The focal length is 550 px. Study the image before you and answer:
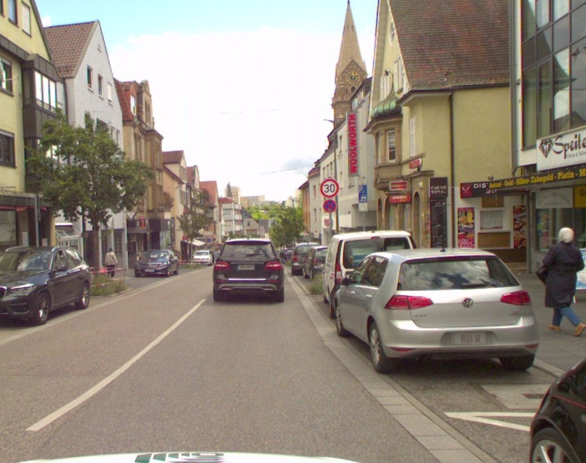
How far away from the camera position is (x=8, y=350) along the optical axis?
776 centimetres

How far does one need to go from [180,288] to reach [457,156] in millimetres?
12295

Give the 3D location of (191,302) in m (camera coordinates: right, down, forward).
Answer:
(-2.82, 1.92, 14.47)

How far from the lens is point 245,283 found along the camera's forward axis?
13.9m

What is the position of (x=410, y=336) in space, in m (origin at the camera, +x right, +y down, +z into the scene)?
(1.21, 1.16, 6.45)

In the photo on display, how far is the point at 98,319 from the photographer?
37.1 ft

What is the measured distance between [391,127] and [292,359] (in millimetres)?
21212

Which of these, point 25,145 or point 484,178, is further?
point 484,178

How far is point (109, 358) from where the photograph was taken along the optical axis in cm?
722

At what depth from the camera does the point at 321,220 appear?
6579cm

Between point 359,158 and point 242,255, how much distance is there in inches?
914

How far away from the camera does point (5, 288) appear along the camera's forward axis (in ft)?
33.1

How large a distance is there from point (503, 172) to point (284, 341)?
17.7 metres

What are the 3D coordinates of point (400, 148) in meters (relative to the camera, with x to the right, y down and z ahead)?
(4.55, -3.76, 27.01)

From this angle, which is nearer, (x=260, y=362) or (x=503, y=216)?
(x=260, y=362)

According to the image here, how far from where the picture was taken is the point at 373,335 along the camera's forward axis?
7.50m

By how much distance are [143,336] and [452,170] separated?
57.7ft

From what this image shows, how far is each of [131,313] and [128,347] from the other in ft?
15.1

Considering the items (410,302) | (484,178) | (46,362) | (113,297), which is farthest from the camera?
(484,178)

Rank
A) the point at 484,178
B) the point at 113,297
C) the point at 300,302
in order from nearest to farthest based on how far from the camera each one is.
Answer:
the point at 300,302 < the point at 113,297 < the point at 484,178

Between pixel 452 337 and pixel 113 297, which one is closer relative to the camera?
pixel 452 337

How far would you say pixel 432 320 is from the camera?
6.49m

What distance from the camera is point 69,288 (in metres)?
12.5
